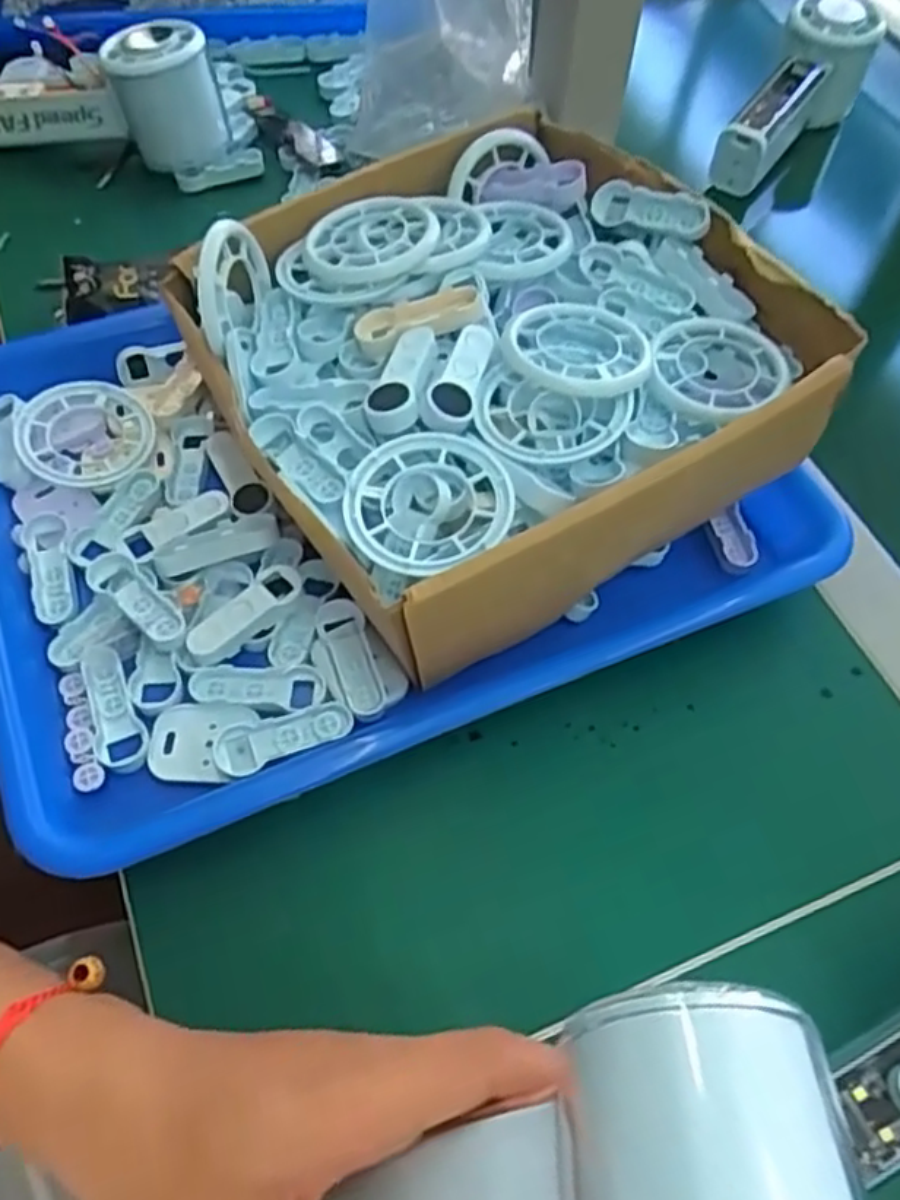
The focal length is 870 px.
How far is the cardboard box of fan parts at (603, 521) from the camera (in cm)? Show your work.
Endpoints: (276, 500), (724, 212)
Physical span ≈ 22.0 cm
Span in pixels = √((724 − 276)² + (500 − 212)²) = 533 px
Distance = focal length × physical span ÷ span in pixels = 870 × 22.0 ÷ 533 = 35.9 cm
